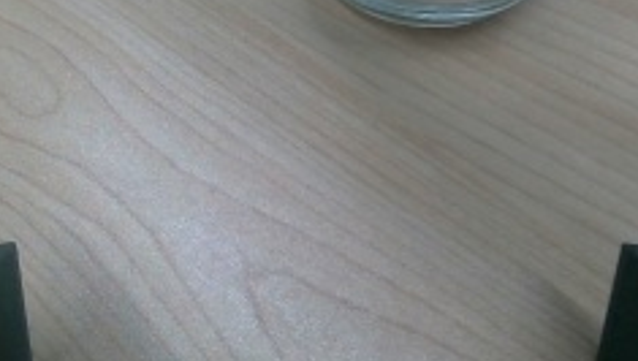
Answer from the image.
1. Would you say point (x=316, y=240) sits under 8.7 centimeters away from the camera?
no
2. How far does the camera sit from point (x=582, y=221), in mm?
roughly 123 millimeters
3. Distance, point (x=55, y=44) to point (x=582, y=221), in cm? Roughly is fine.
roughly 12 centimeters
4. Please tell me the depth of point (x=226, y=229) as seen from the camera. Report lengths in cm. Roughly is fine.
roughly 11 centimeters
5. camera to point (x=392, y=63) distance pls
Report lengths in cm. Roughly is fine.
roughly 14 centimeters
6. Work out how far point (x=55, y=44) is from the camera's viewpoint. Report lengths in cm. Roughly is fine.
roughly 13 centimeters
